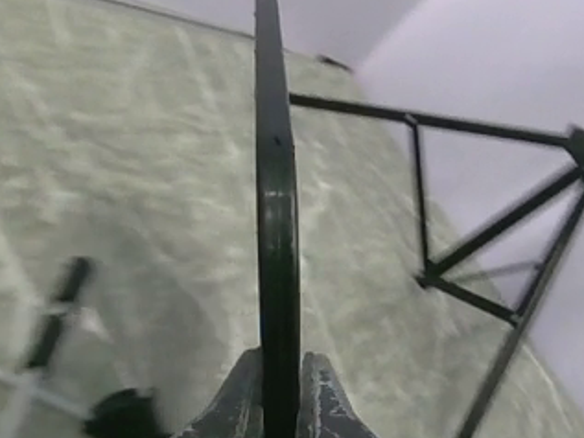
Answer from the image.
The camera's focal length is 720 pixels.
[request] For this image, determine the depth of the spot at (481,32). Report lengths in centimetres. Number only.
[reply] 92.9
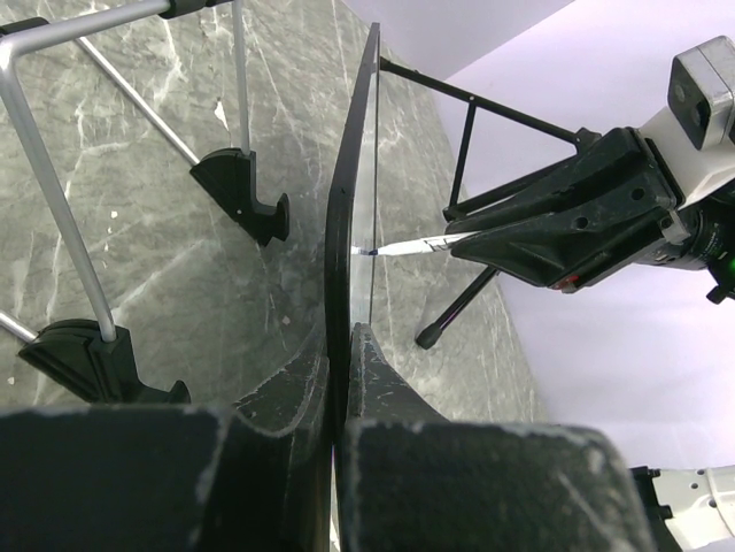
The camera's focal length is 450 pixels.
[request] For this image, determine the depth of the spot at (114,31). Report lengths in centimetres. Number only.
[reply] 27.5
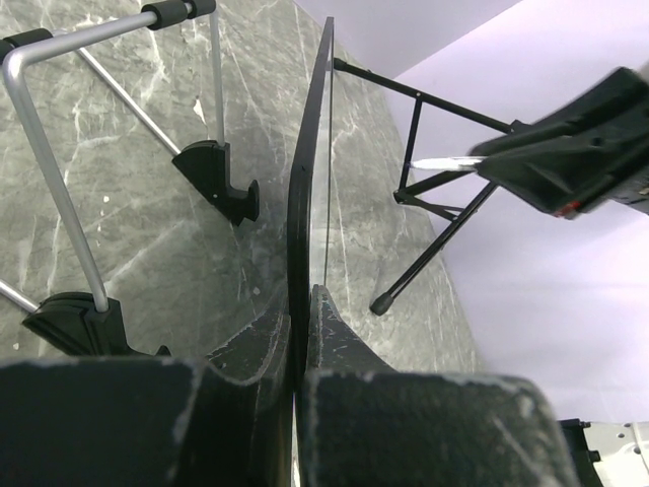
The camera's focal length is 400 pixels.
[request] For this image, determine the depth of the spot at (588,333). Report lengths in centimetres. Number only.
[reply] 72.9
